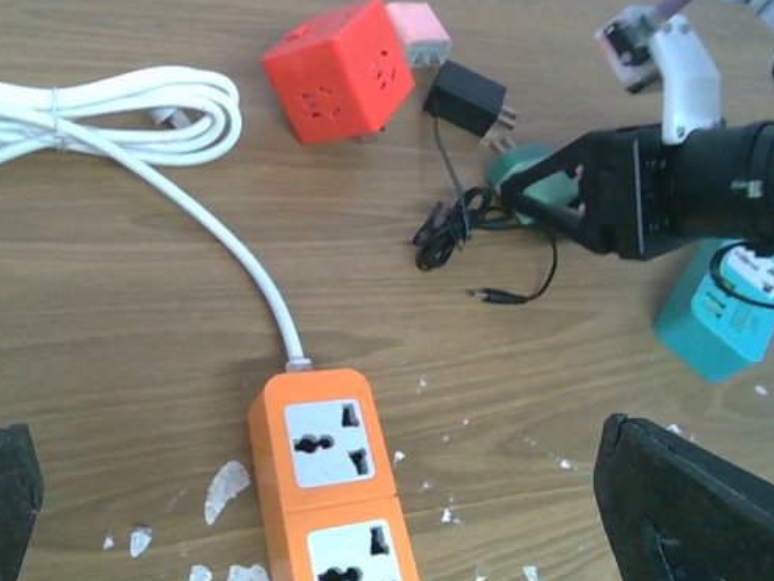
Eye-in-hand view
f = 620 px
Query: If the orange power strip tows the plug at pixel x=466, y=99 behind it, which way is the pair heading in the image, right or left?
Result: Left.
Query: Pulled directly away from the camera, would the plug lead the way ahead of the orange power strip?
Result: Yes.
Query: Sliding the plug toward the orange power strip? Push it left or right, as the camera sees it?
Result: Left.
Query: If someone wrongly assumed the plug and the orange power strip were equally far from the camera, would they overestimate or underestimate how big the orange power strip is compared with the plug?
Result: Overestimate.
